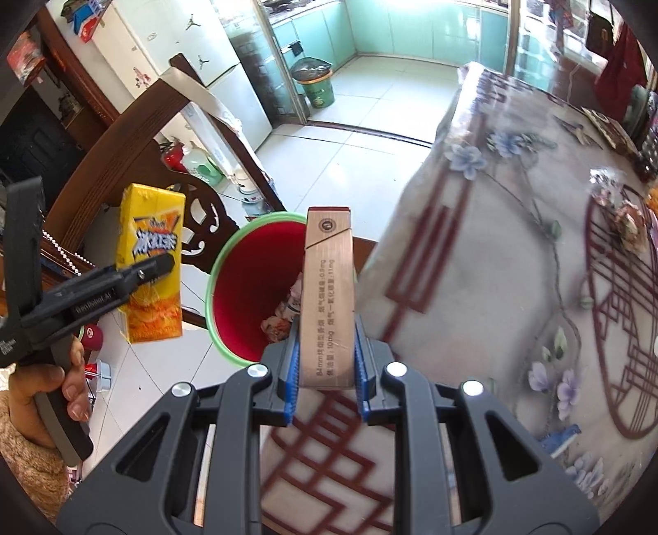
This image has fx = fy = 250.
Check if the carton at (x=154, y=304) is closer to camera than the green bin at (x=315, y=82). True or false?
True.
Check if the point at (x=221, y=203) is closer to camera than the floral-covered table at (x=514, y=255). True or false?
False.
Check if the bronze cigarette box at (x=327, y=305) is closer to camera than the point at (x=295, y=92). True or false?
True.
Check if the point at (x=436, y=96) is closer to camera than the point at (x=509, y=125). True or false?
False.
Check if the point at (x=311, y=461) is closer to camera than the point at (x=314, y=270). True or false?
False.
